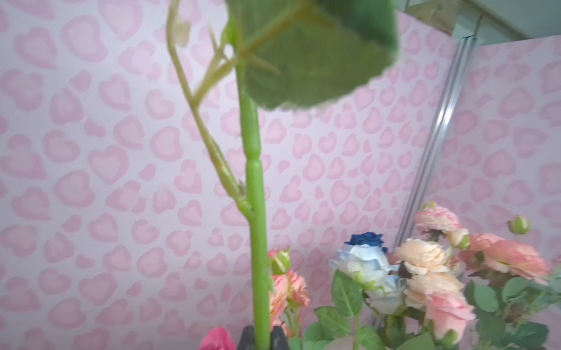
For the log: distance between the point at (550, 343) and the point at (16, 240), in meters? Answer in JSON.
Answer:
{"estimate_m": 1.156}
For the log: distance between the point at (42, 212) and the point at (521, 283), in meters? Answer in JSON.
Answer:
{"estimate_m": 0.820}
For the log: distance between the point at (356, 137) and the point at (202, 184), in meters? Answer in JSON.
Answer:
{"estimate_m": 0.455}
